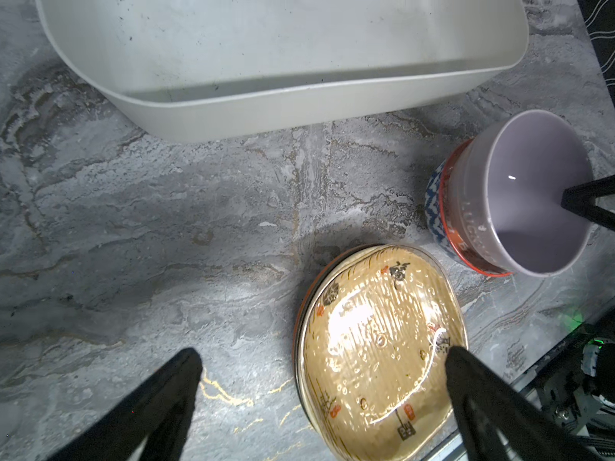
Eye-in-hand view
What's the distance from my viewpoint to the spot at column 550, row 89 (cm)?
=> Roughly 34.1 centimeters.
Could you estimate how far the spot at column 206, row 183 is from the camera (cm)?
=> Depth: 21.7 centimeters.
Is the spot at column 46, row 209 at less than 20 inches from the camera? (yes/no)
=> Yes
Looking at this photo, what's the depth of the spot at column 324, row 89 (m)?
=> Approximately 0.165 meters.
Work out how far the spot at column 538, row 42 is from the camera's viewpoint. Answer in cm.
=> Around 34.3 centimeters.
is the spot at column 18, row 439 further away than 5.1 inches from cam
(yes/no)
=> Yes
